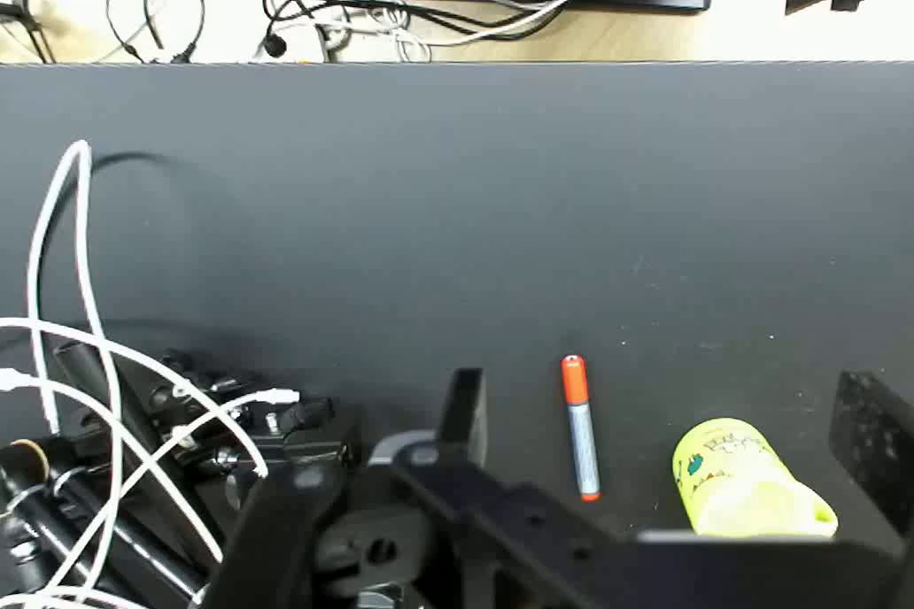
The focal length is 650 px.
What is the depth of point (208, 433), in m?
0.499
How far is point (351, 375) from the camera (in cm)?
53.5
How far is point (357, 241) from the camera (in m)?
0.500
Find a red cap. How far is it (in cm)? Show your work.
Position in the image: (576, 390)
Opposite edges: (572, 355), (577, 404)
Apparent span = √((577 − 572)² + (404 − 355)²) = 49 px
Actual span ≈ 4.1 cm
Distance = focal length × actual span ÷ apparent span = 650 × 4.1 ÷ 49 = 54.4 cm
